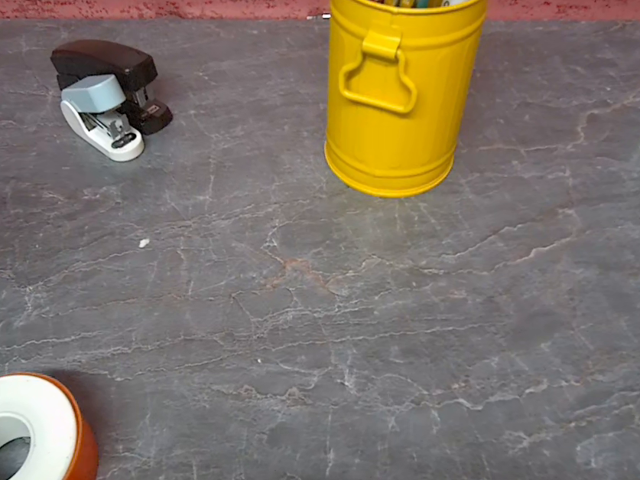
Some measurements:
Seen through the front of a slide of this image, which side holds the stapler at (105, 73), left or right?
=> Left.
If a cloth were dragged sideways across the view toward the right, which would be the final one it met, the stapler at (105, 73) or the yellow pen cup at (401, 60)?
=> The yellow pen cup.
